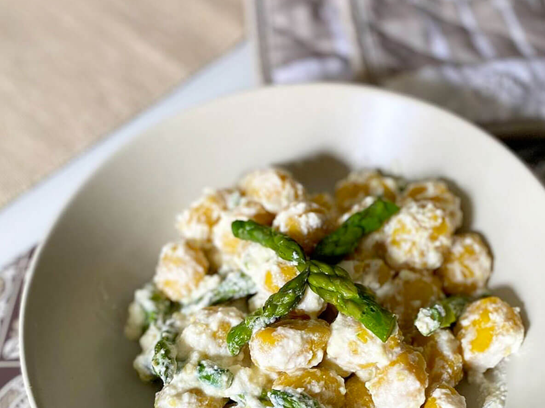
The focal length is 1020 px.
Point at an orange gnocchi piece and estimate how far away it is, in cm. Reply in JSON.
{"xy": [289, 344], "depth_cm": 38.0}
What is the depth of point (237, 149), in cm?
48.5
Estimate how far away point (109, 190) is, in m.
0.46
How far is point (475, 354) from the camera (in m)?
0.41
